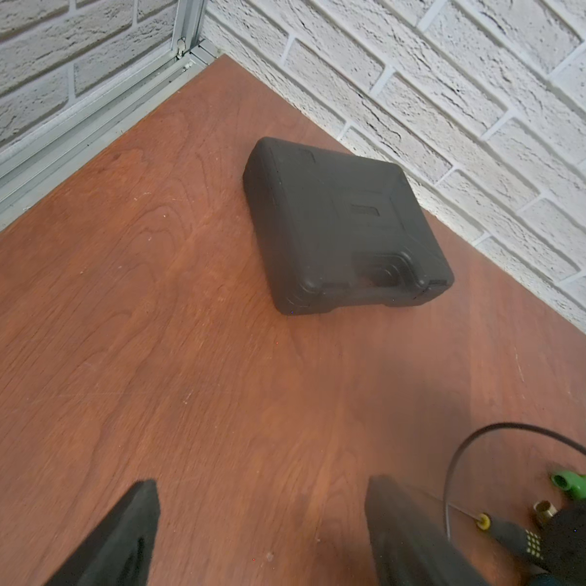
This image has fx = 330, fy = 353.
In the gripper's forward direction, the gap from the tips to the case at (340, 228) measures 0.28 metres.
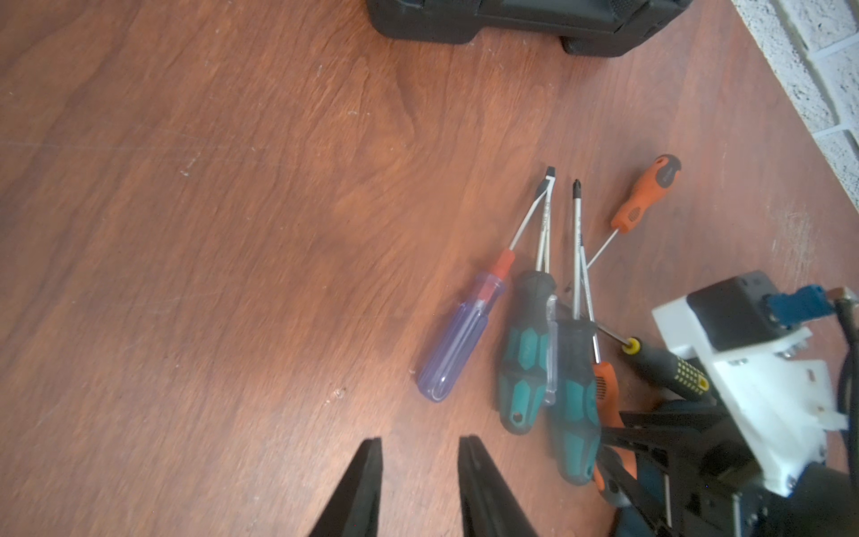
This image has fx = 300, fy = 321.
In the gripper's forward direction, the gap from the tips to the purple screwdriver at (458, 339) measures 0.09 metres.
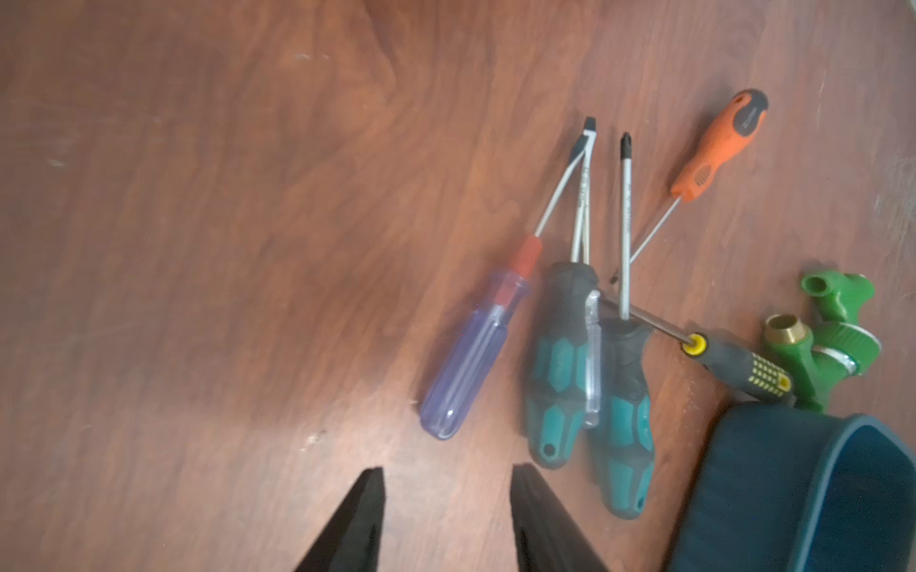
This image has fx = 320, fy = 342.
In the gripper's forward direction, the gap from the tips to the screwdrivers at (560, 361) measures 0.07 metres.
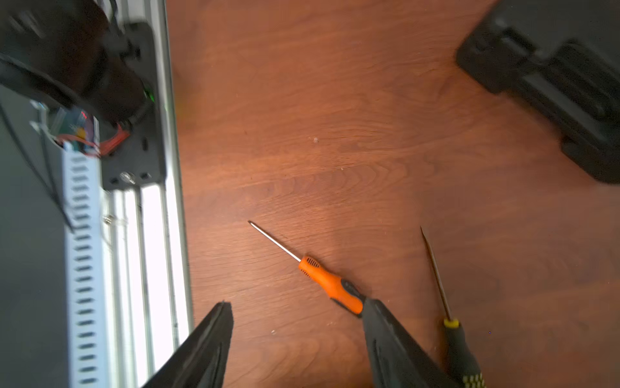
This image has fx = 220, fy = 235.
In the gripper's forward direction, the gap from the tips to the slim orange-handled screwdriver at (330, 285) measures 0.10 metres.
